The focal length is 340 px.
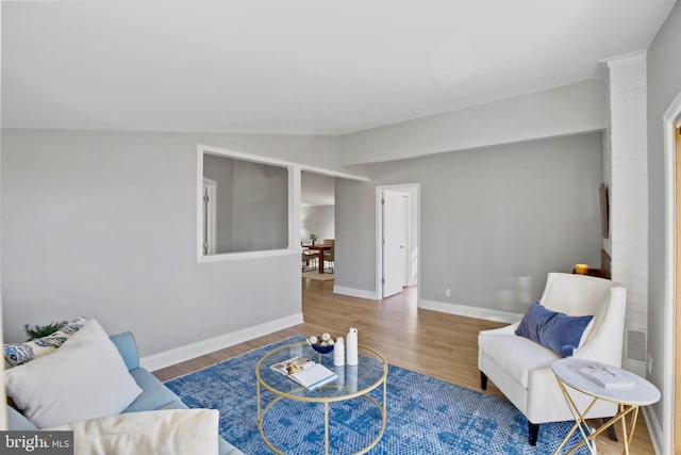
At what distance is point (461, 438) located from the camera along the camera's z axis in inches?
85.4

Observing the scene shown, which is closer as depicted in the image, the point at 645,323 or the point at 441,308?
the point at 645,323

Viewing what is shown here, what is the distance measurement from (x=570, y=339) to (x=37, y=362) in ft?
9.67

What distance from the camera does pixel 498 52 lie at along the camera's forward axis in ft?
7.95

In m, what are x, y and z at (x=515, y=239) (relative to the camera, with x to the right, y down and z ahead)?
(2.35, 0.16, 4.57)

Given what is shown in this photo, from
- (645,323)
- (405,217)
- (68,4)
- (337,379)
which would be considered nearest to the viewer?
(68,4)

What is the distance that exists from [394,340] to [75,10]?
12.5 feet

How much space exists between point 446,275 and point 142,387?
4240mm

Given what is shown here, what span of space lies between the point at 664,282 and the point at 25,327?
169 inches

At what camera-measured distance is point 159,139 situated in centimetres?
317

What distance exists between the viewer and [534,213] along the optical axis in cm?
441

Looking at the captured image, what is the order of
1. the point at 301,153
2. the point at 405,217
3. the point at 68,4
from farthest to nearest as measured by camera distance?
the point at 405,217 > the point at 301,153 > the point at 68,4

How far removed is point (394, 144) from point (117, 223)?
328 centimetres

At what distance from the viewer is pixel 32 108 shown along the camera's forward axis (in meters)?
2.16

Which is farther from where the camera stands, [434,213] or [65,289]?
[434,213]

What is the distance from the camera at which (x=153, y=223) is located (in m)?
3.14

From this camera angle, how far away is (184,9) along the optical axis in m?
1.59

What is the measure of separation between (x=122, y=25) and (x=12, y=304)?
2.21 meters

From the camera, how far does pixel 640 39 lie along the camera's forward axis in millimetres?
2385

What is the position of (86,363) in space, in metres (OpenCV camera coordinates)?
(-1.22, 0.66, 1.64)

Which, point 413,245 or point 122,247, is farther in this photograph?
point 413,245

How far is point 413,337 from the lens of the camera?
160 inches

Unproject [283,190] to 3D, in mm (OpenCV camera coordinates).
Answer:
(-971, -635, 5793)
